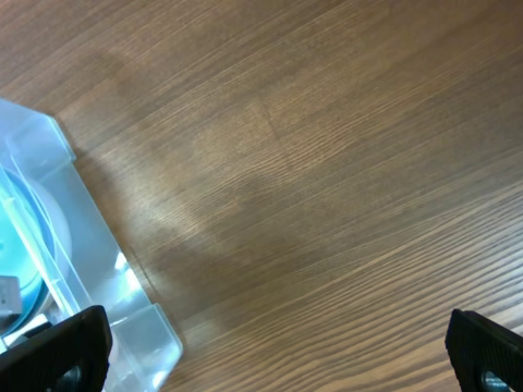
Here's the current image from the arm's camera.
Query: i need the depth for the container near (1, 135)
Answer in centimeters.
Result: 32.9 cm.
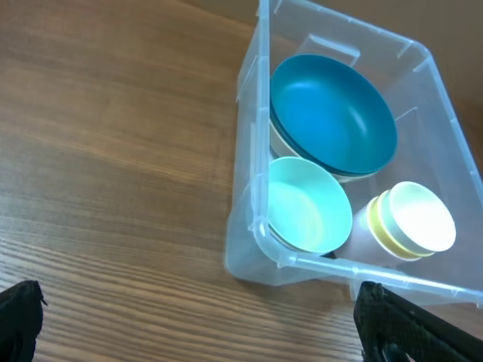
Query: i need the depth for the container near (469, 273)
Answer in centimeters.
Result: 34.4 cm.
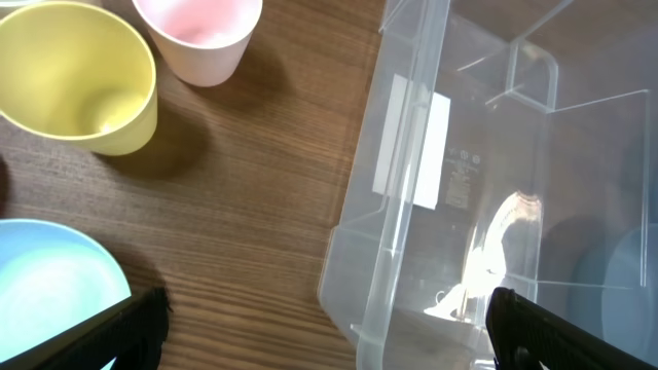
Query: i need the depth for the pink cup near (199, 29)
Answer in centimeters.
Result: 27.7 cm.
